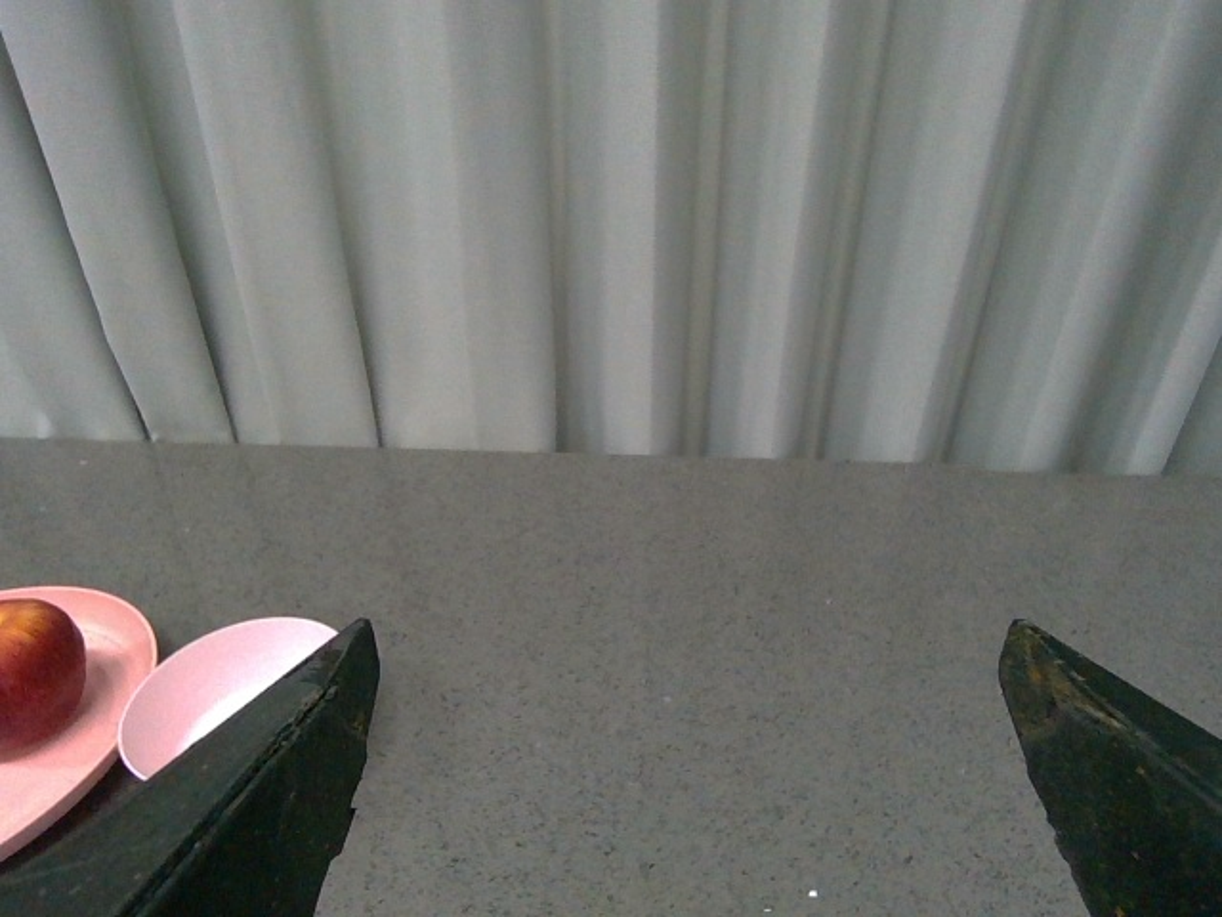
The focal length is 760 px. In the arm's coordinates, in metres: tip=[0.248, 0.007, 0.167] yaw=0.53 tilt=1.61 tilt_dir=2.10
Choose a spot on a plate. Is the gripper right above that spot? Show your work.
Plate: at (218, 673)
Where the gripper would land: below the image
Gap right in the image ≈ -0.247 m
Gap up in the image ≈ 0.258 m
Image right, in the arm's axes = (cos(yaw), sin(yaw)) = (cos(0.53), sin(0.53)) = (0.863, 0.506)
Image up, in the arm's axes = (-sin(yaw), cos(yaw)) = (-0.506, 0.863)
Move = gap right * image right + gap up * image up = -0.247 * (0.863, 0.506) + 0.258 * (-0.506, 0.863) = (-0.344, 0.098) m
New position = tip + move = (0.248, 0.007) + (-0.344, 0.098) = (-0.096, 0.105) m
Length of the move = sqrt((-0.344)^2 + 0.098^2) = 0.358 m
Lined up (within 0.02 m)? 0.358 >= 0.02, so no
